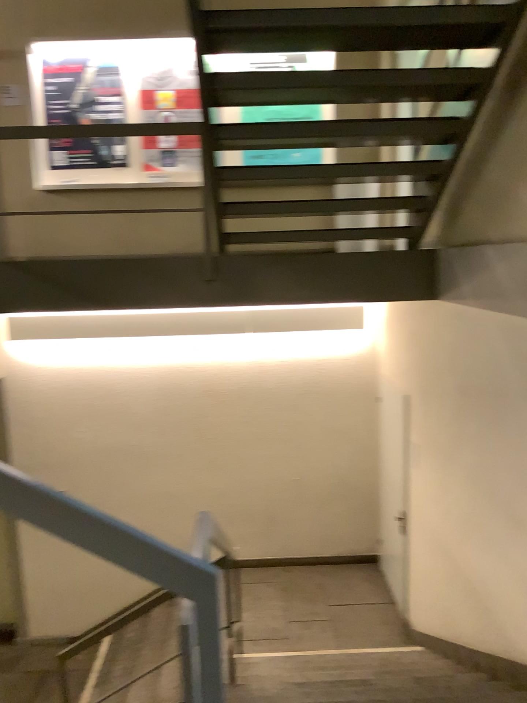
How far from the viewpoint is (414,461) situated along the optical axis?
393 centimetres

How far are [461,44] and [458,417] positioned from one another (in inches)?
87.0

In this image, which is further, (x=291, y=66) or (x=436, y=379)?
(x=436, y=379)

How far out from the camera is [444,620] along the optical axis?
3.54 meters

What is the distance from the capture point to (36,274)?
408cm

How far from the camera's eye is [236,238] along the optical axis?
4.01 m

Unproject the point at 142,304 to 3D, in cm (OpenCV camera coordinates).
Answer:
(-82, -27, 403)

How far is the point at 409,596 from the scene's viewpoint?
420cm

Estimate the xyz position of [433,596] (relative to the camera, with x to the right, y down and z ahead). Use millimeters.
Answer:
(1061, 1560, 3613)

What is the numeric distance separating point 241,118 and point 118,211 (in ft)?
4.20

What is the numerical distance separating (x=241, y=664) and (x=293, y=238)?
9.27 feet

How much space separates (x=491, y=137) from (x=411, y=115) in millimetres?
492

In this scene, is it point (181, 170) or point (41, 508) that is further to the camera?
point (181, 170)

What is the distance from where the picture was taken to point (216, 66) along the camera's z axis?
9.18 ft

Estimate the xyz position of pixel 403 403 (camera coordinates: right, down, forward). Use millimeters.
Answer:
(1071, 454, 4430)

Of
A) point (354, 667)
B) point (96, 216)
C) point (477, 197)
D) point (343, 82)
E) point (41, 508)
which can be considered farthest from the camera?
point (96, 216)

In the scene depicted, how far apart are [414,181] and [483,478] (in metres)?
1.97

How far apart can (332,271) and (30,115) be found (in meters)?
2.25

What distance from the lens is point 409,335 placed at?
4098 millimetres

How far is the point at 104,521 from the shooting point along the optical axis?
4.09ft

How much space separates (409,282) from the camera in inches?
161

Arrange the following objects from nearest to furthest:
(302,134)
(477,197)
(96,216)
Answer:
(302,134) → (477,197) → (96,216)

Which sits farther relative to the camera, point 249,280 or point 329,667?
point 249,280
